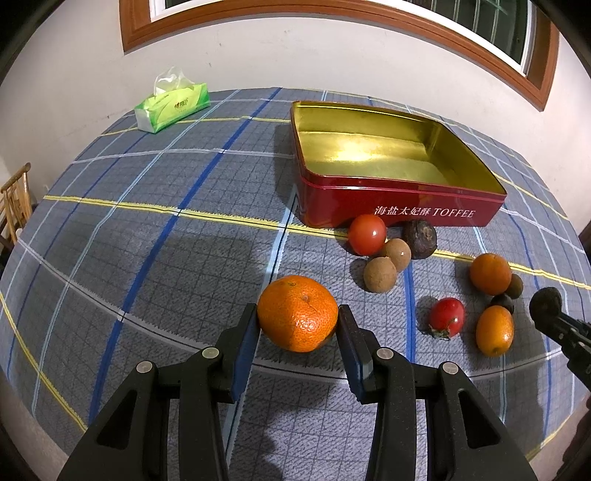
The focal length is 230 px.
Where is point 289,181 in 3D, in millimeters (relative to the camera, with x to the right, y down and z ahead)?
(-8, -70, 224)

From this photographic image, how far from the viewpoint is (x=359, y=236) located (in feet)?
0.516

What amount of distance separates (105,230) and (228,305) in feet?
0.573

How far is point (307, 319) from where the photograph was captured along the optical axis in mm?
98

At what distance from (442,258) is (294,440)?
184mm

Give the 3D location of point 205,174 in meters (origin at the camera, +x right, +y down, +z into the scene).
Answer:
(-0.103, -0.085, 0.230)

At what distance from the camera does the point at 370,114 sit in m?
0.263

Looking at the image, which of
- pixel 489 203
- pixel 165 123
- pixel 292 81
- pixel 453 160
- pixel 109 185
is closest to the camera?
pixel 489 203

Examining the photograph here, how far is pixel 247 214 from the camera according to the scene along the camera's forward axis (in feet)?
0.638

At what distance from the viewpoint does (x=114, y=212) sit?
196 mm

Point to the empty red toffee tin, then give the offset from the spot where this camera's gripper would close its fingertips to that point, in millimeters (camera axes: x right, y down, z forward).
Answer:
(398, 200), offset (80, -74, 33)

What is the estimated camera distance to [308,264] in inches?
6.59

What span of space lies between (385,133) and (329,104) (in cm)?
9.4

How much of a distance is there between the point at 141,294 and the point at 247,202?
0.124m

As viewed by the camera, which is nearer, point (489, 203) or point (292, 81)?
point (489, 203)

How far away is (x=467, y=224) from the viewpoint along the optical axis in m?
0.195

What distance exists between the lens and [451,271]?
166 millimetres

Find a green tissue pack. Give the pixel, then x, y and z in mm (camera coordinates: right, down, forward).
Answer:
[172, 107], at (-224, -255, 302)

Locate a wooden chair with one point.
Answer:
[14,200]

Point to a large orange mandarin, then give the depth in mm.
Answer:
(297, 313), 98 mm

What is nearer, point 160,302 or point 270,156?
point 160,302
